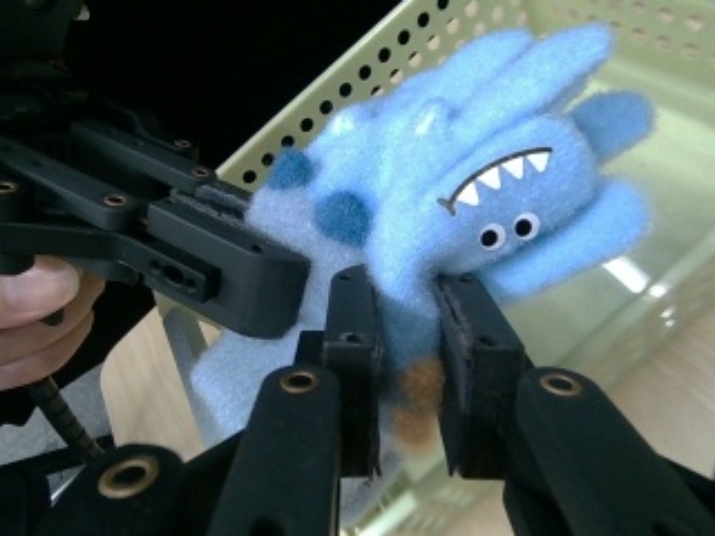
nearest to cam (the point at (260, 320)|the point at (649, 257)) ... The point at (260, 320)
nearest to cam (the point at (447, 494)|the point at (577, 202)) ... The point at (577, 202)
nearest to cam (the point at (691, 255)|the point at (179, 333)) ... The point at (691, 255)
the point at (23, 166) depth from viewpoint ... 4.5 inches
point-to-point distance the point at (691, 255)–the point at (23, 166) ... 7.1 inches
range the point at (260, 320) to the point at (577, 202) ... 2.9 inches
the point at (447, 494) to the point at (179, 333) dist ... 5.4 inches
